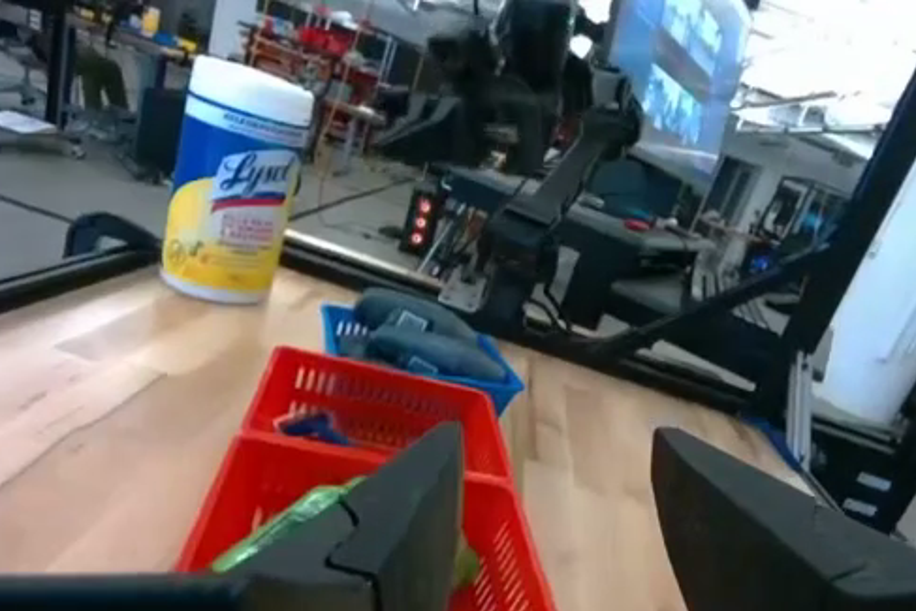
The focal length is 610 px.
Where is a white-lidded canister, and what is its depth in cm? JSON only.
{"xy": [245, 128], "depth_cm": 55.9}
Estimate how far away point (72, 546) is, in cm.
30.7
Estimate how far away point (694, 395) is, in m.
0.888
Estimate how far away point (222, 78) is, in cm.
54.1
